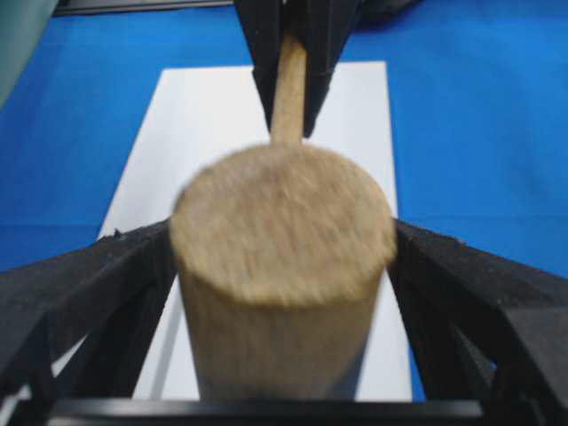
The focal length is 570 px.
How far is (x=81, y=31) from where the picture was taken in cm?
64.6

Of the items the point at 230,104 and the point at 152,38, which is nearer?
the point at 230,104

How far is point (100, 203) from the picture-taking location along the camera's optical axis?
45.3 cm

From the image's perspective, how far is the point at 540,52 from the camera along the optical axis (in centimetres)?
53.6

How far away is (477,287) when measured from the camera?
10.3 centimetres

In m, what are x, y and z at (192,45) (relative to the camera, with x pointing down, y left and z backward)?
(-0.176, 0.088, -0.603)

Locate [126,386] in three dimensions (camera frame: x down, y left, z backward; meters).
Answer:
(0.040, 0.034, -0.128)

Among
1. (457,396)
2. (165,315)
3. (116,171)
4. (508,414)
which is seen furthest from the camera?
(116,171)

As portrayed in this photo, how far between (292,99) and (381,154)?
0.285 metres

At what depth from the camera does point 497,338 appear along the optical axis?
9.2cm

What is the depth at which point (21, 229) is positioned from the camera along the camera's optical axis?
44.1 cm

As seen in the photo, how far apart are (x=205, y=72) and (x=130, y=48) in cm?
10.7

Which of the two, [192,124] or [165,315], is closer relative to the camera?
[165,315]

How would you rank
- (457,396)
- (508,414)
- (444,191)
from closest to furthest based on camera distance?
1. (508,414)
2. (457,396)
3. (444,191)

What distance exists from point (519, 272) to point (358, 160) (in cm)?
34.7

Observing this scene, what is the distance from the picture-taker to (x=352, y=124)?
0.485 metres

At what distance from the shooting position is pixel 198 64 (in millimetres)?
577

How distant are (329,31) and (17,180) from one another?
1.224 feet

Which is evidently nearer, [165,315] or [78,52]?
[165,315]

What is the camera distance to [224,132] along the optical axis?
0.494m

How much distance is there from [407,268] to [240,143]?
35.5cm

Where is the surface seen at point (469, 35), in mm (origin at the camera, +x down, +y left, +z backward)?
(-175, -195, -565)
